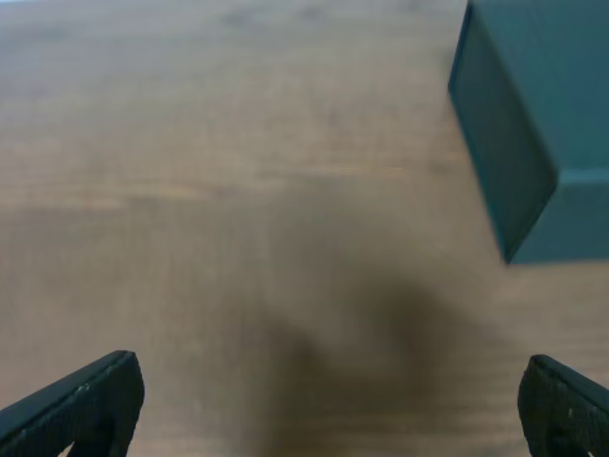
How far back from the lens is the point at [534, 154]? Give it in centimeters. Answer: 20.6 cm
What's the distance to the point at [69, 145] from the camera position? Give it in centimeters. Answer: 34.1 cm
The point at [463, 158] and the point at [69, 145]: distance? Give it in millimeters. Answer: 312 mm
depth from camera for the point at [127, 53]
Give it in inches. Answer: 16.4 in
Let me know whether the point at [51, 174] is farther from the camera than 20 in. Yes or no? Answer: no
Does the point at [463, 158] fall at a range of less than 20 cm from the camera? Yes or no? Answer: no
